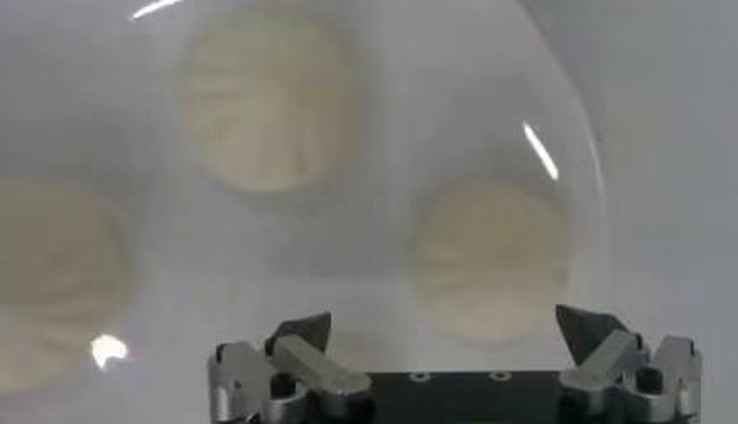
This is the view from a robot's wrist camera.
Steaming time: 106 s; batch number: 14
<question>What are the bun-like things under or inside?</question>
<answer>A clear, shiny round cover or container</answer>
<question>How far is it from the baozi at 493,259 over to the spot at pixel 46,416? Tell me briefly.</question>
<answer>That's roughly 21.3 centimetres.</answer>
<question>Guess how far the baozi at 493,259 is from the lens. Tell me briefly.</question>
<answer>Looks like 29.1 centimetres.</answer>
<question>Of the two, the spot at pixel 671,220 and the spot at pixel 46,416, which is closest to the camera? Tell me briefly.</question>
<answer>The spot at pixel 46,416, by the look of it.</answer>
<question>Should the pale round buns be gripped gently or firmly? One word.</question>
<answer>Gently</answer>
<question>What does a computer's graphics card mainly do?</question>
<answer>Renders images for display</answer>
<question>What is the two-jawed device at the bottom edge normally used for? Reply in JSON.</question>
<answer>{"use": "grasping and holding objects"}</answer>
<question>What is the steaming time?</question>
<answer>106 seconds</answer>
